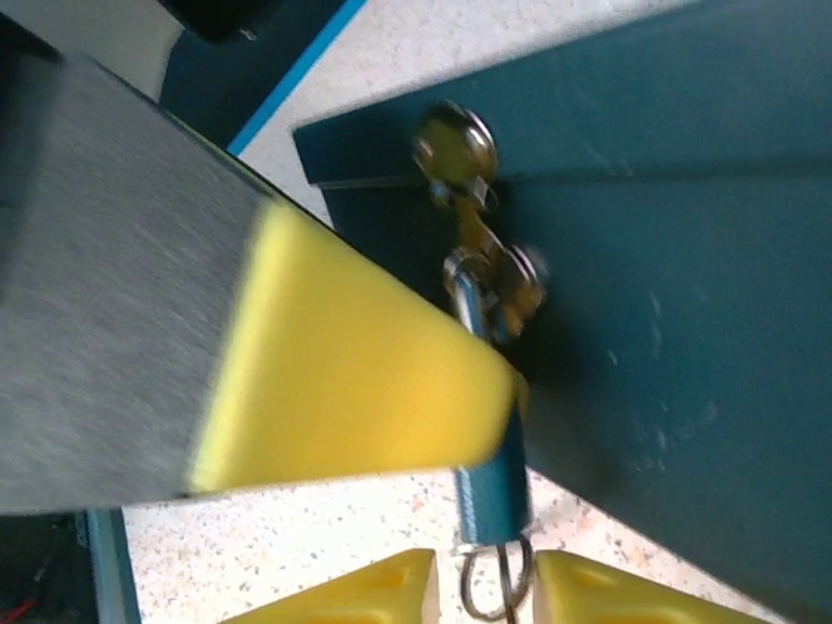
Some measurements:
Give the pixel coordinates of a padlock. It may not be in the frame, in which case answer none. column 492, row 483
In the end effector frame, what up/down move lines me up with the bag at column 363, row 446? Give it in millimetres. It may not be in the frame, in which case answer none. none
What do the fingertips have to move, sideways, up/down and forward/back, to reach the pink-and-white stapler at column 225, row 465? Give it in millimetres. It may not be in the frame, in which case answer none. none
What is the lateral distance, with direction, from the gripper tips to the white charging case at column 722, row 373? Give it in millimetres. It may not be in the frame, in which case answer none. none
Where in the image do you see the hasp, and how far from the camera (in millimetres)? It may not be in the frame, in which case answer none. column 453, row 141, 88 millimetres
